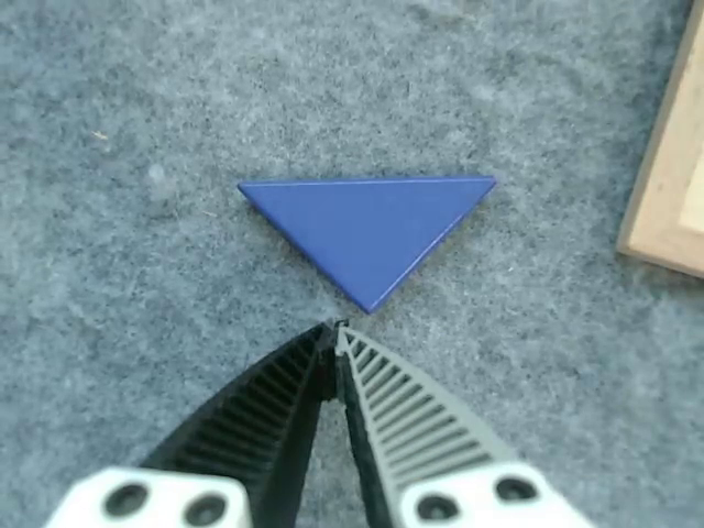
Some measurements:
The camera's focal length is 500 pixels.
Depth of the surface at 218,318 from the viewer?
Looks like 0.128 metres.
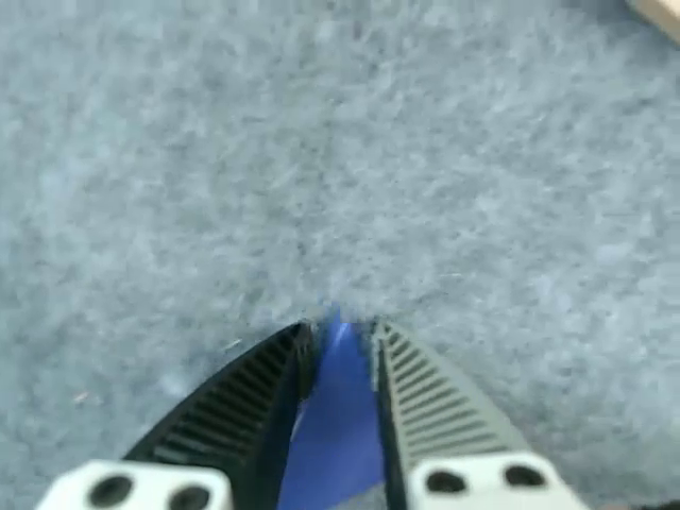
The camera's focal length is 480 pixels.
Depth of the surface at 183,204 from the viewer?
Looks like 0.121 metres.
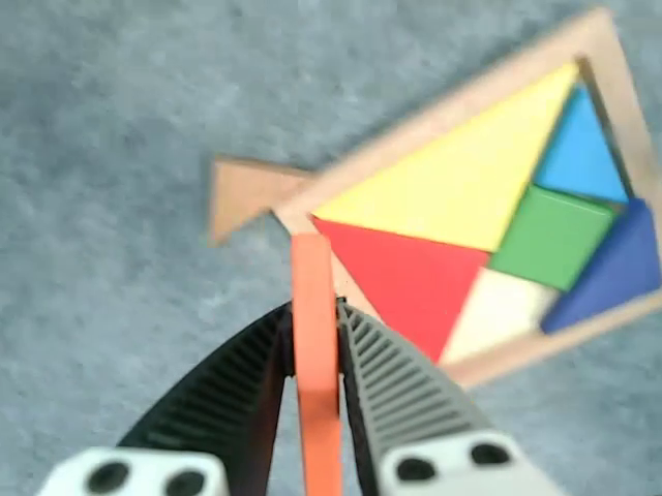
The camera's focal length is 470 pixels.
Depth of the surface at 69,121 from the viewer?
Looks like 0.160 metres.
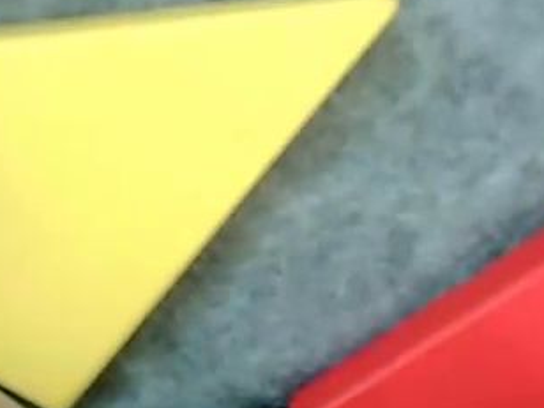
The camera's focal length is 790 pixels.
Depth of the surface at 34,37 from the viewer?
Looks like 0.087 metres.
